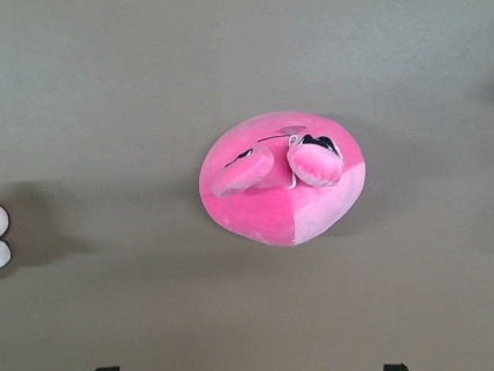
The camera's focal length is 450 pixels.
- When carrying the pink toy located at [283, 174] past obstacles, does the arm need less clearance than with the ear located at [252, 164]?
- No
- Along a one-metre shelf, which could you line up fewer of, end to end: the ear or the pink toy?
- The pink toy
